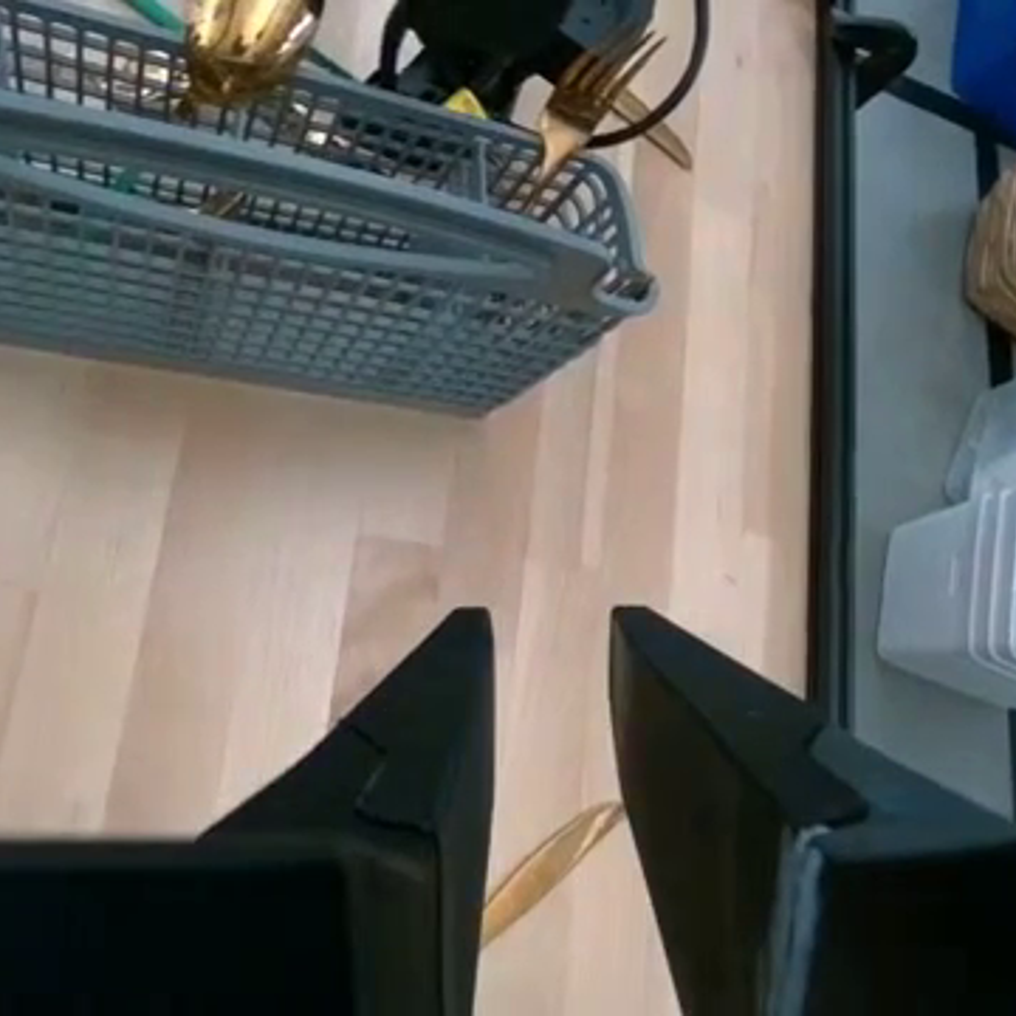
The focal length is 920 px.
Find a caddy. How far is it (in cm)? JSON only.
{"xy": [198, 306], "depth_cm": 37.5}
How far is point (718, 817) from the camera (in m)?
0.072
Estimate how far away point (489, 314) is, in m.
0.377
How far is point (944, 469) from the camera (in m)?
1.830
